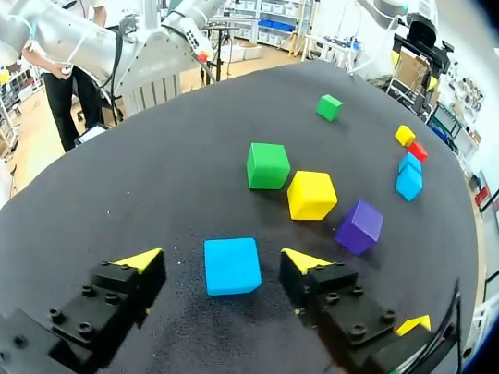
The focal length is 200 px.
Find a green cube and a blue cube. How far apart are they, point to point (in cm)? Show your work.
Green cube: pixel (269, 163), depth ≈ 15.3 cm
Blue cube: pixel (231, 265), depth ≈ 9.9 cm
Gap in the image plane ≈ 6.7 cm
Depth gap = 15.3 − 9.9 = 5.4 cm
Total distance = √(gap in the image plane² + depth gap²) = √(6.7² + 5.4²) = 8.6 cm
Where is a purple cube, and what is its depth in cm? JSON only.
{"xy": [359, 227], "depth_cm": 11.9}
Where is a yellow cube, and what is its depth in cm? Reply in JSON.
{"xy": [311, 194], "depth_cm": 13.5}
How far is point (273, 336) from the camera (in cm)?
9.6
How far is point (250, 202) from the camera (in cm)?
16.3
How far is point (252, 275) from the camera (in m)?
0.096
